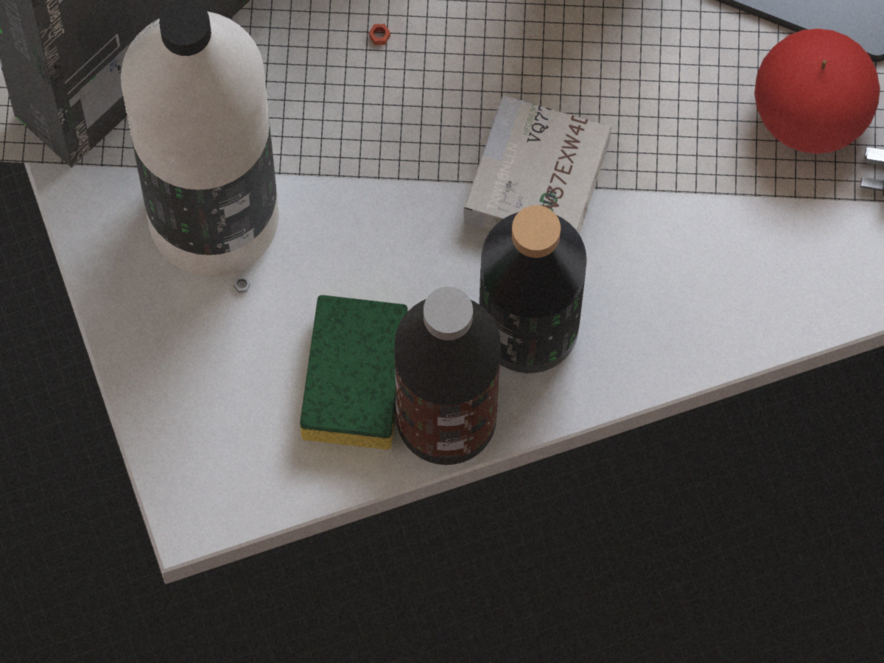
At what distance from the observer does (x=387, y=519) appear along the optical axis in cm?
316.8

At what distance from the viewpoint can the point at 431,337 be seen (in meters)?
2.219

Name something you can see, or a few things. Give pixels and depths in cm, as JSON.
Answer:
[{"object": "box", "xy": [536, 164], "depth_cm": 242.5}, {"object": "bottle", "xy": [446, 377], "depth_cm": 223.7}]

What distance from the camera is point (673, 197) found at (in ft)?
8.031

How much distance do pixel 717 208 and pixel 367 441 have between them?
290 mm

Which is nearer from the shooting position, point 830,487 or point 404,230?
point 404,230

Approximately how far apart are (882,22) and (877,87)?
8.4 centimetres

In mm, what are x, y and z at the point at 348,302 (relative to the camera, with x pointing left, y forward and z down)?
(61, 2388, -19)

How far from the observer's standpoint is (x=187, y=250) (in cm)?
238.8

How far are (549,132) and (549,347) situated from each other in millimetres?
159

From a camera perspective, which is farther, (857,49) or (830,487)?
(830,487)

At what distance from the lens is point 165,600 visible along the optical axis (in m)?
3.143

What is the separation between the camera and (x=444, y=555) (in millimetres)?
3157

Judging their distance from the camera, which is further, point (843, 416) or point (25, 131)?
point (843, 416)

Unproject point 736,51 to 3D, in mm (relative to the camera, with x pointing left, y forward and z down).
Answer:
(-202, 2484, -192)

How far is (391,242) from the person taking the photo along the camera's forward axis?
7.992 feet

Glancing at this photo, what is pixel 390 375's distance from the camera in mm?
2371

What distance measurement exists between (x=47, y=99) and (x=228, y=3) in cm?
17.1
